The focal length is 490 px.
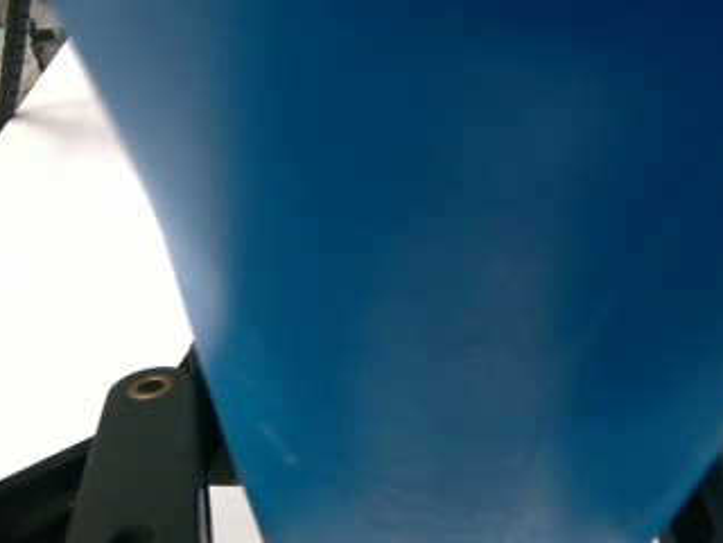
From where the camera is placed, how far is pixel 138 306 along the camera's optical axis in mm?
203

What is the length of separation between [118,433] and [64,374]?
0.453 feet

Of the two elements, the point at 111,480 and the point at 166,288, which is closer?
the point at 111,480

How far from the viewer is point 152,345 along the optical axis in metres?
0.19

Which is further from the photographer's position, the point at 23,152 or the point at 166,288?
the point at 23,152

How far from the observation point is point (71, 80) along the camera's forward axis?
36.7cm

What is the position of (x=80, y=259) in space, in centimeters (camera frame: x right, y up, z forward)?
(-12.9, 0.6, 22.5)

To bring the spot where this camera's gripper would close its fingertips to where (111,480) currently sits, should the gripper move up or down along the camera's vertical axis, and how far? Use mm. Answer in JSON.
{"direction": "down", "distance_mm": 19}

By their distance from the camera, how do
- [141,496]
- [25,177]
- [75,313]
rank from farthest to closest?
[25,177], [75,313], [141,496]

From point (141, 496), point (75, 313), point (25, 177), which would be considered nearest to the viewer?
point (141, 496)

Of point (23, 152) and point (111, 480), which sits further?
point (23, 152)

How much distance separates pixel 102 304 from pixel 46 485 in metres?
0.15

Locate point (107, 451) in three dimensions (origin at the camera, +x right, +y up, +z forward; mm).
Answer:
(-33, -23, 63)

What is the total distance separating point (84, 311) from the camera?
0.20m

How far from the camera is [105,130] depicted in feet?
1.02

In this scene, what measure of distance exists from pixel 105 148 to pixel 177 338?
0.17m

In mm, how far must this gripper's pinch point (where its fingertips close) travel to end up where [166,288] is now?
135

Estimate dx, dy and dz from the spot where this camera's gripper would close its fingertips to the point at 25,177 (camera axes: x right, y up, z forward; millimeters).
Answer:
(-197, 59, 161)

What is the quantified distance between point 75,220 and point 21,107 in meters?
0.15

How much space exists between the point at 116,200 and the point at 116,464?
227 millimetres

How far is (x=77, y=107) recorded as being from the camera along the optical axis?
33.4 centimetres

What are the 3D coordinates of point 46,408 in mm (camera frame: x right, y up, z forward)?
(-110, -48, 171)

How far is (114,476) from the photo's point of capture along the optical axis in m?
0.06

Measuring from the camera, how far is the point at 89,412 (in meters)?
0.17

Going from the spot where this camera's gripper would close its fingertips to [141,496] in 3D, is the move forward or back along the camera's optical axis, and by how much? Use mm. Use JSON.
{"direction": "back", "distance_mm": 56}

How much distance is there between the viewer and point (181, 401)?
75mm

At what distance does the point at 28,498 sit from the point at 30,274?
0.605 ft
